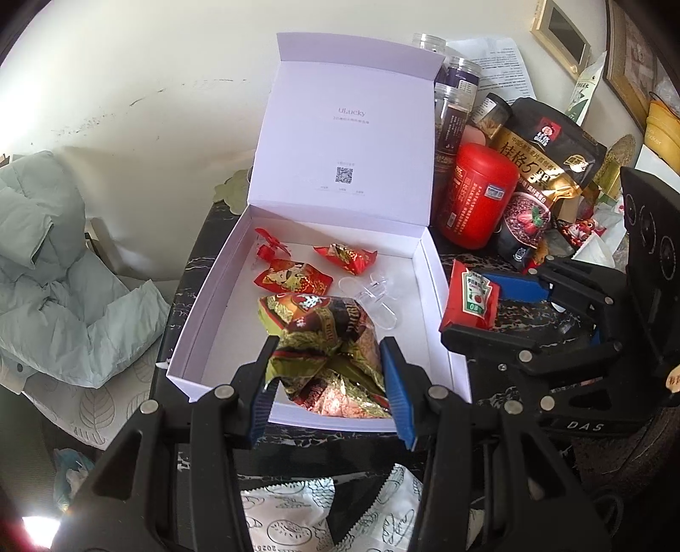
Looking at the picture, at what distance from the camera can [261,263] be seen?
0.31 meters

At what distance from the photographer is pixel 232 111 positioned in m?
0.40

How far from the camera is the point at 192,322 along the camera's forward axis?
0.19 metres

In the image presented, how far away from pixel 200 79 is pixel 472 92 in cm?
47.8

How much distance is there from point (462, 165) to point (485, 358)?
304 mm

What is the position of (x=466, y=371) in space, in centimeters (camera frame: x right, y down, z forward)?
(10.5, 7.7, 17.4)

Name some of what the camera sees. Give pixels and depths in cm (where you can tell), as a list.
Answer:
- open white box (442, 297)
- gold-and-red snack bag (327, 353): 10.7 cm

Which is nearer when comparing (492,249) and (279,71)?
(279,71)

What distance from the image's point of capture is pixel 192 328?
0.18m

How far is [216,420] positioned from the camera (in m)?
0.06

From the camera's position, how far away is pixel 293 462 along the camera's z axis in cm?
16.5

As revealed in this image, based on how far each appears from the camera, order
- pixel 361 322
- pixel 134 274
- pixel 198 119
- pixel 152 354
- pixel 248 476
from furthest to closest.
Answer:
pixel 134 274 → pixel 152 354 → pixel 198 119 → pixel 248 476 → pixel 361 322

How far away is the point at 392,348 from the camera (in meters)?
0.11

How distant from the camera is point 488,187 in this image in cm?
29.8

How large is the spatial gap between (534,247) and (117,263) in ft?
3.42

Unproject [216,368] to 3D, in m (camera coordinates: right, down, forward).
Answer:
(-0.105, 0.087, 0.209)

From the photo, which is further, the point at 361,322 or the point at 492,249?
the point at 492,249

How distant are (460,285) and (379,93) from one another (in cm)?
28.5
